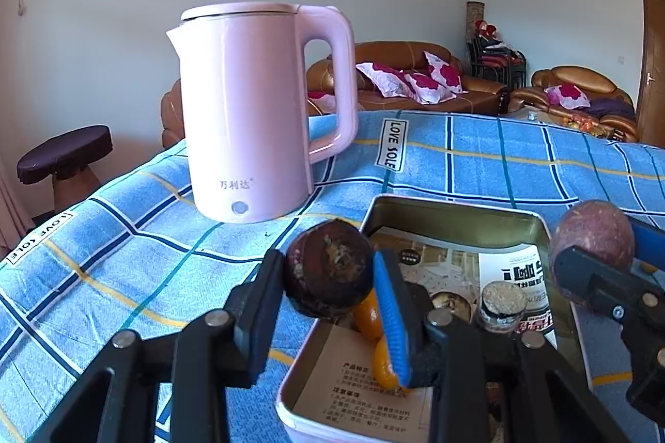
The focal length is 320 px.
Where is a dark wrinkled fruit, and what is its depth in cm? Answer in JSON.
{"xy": [328, 274], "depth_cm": 11.3}
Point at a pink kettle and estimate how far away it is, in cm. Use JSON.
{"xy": [256, 114], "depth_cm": 28.6}
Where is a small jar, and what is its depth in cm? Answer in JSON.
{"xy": [501, 303], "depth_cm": 16.5}
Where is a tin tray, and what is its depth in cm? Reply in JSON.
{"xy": [442, 210], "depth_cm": 25.8}
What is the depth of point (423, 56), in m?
2.958
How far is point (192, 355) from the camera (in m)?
0.062
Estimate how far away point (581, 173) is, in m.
0.332
